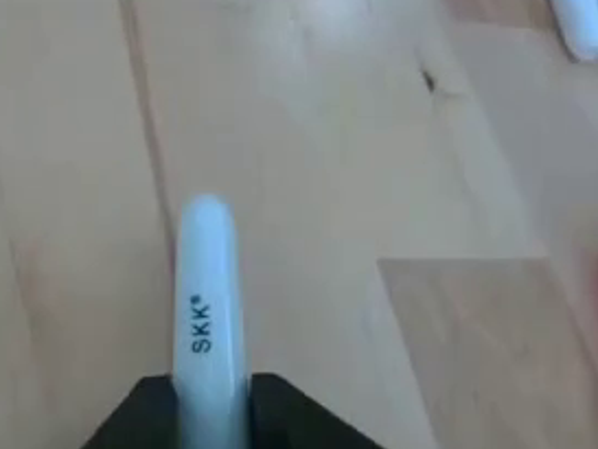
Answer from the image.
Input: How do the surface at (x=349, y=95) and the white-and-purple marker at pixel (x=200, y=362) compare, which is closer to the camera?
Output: the white-and-purple marker at pixel (x=200, y=362)
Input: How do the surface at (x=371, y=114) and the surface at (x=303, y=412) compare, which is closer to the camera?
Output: the surface at (x=303, y=412)
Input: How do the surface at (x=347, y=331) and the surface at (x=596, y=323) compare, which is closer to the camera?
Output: the surface at (x=347, y=331)
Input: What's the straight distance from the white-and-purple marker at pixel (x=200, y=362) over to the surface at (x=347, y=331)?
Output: 2.8cm
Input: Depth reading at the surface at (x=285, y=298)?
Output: 11.0cm
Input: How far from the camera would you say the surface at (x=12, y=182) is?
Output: 9.6cm
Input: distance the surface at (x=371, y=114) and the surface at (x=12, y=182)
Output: 7.3cm
